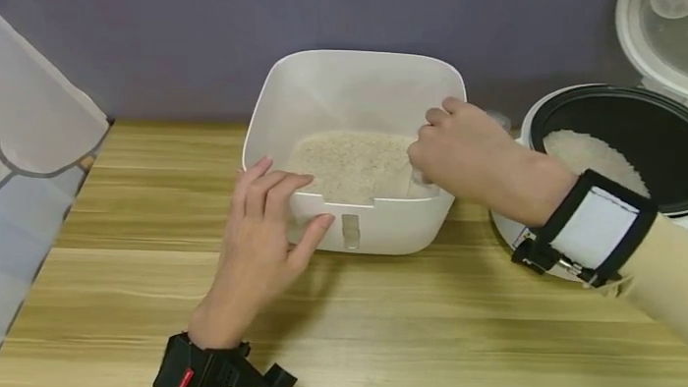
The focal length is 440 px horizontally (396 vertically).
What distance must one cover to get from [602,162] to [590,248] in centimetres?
28.7

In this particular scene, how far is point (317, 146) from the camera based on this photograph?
61.4cm

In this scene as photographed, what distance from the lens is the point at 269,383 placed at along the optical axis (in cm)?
40.2

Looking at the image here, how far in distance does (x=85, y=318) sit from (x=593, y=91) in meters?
0.64

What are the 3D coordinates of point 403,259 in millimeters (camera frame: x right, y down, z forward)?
(75, 90, 554)

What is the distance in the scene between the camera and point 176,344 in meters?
0.40

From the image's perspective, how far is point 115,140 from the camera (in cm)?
68.6

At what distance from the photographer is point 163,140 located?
2.248 ft

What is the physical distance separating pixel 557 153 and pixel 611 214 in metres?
0.25

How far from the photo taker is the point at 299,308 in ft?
1.76

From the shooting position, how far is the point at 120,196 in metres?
0.62

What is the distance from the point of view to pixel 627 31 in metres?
0.44

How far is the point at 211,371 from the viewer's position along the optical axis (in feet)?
1.26

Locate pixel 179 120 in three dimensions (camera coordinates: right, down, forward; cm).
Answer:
(-26.3, -13.1, 71.9)

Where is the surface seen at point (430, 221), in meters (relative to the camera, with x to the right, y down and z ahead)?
(0.092, 0.032, 0.466)

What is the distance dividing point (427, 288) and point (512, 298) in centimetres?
9.8
